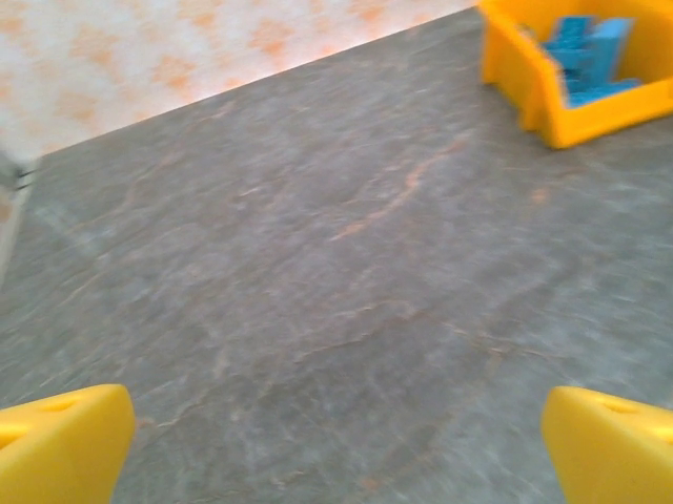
lens-to-table at (314, 273) distance: 36.3 cm.
the spot at (574, 329) range from camera: 28.7 cm.
shallower of the spot at (583, 484) and the spot at (543, 93): The spot at (583, 484).
nearer to lens (the spot at (263, 72) / the spot at (69, 239)): The spot at (69, 239).
distance between the spot at (263, 72) and the table at (314, 273): 36.6 cm.
camera range to the spot at (554, 162): 37.7 cm.
